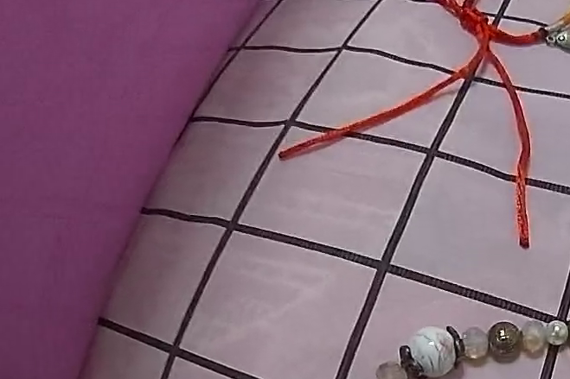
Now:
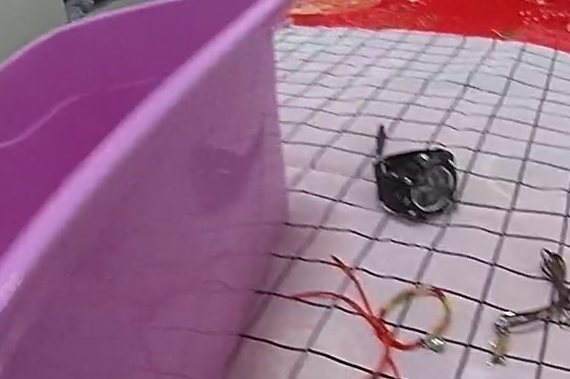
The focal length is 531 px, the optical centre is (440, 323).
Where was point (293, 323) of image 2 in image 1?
[321, 19]
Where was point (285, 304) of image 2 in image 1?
[309, 0]
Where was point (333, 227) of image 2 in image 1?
out of view
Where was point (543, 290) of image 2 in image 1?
out of view
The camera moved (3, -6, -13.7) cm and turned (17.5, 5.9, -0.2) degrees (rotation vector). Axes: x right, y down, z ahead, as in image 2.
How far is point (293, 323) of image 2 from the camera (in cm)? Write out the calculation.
Same point in image 1: (321, 19)
Lens distortion: too large to triangulate
Depth by eye ≈ 33.7 cm
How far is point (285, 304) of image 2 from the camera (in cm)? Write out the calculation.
Same point in image 1: (309, 0)
Lens distortion: too large to triangulate
Depth by eye ≈ 34.7 cm
